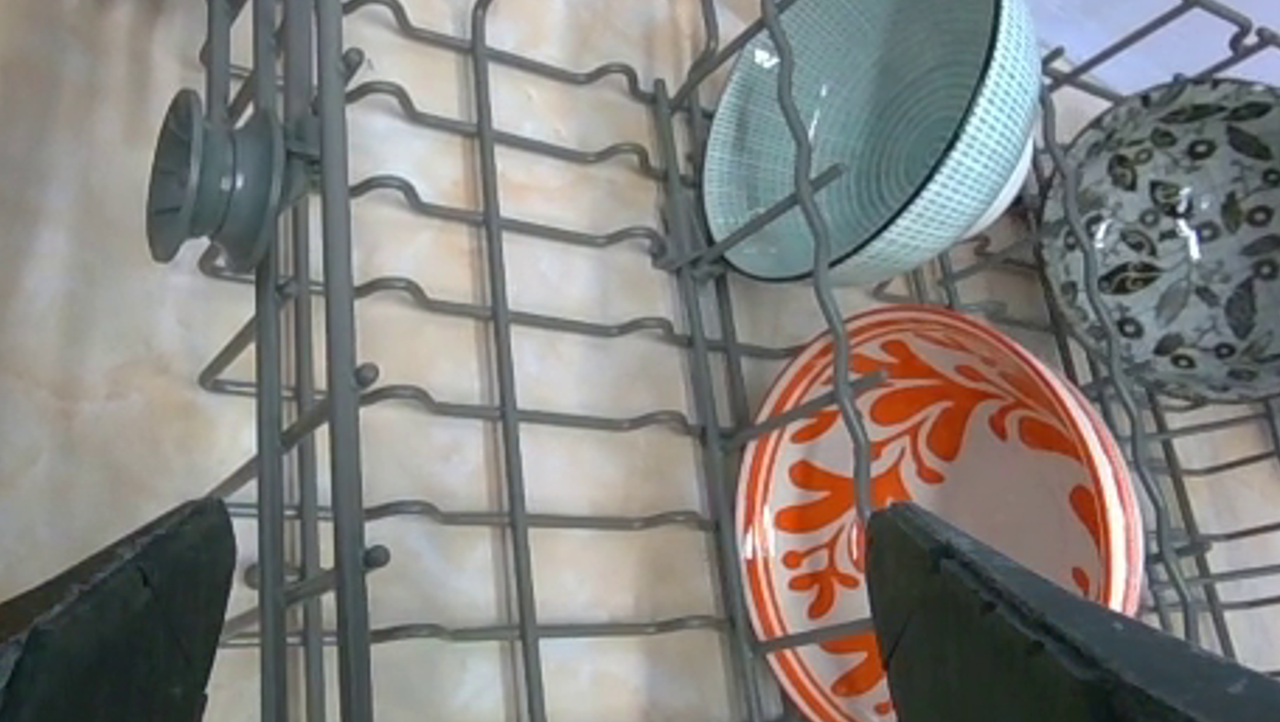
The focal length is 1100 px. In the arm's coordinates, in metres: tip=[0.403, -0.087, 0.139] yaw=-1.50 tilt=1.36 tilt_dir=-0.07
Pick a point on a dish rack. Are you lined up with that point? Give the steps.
Dish rack: at (1222, 577)
Going straight down, the gripper lands at: (270, 676)
Gap right in the picture: about 0.401 m
Gap up in the picture: about 0.079 m
Picture right, in the arm's axes = (cos(yaw), sin(yaw)) = (cos(-1.50), sin(-1.50)) = (0.071, -0.997)
Picture up, in the arm's axes = (-sin(yaw), cos(yaw)) = (0.997, 0.071)
Move = gap right * picture right + gap up * picture up = 0.401 * (0.071, -0.997) + 0.079 * (0.997, 0.071) = (0.107, -0.394) m
Goal = tip + move = (0.403, -0.087) + (0.107, -0.394) = (0.510, -0.481) m
Distance to move = sqrt(0.107^2 + (-0.394)^2) = 0.408 m
Lined up (within 0.02 m)? 0.408 >= 0.02, so no
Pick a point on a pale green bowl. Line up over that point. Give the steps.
Pale green bowl: at (910, 23)
Going straight down, the gripper lands at: (270, 676)
Gap right in the picture: about 0.149 m
Gap up in the picture: about 0.193 m
Picture right, in the arm's axes = (cos(yaw), sin(yaw)) = (cos(-1.50), sin(-1.50)) = (0.071, -0.997)
Picture up, in the arm's axes = (-sin(yaw), cos(yaw)) = (0.997, 0.071)
Move = gap right * picture right + gap up * picture up = 0.149 * (0.071, -0.997) + 0.193 * (0.997, 0.071) = (0.203, -0.135) m
Goal = tip + move = (0.403, -0.087) + (0.203, -0.135) = (0.606, -0.222) m
Distance to move = sqrt(0.203^2 + (-0.135)^2) = 0.244 m
Lined up to begin with (within 0.02 m)? 0.244 >= 0.02, so no
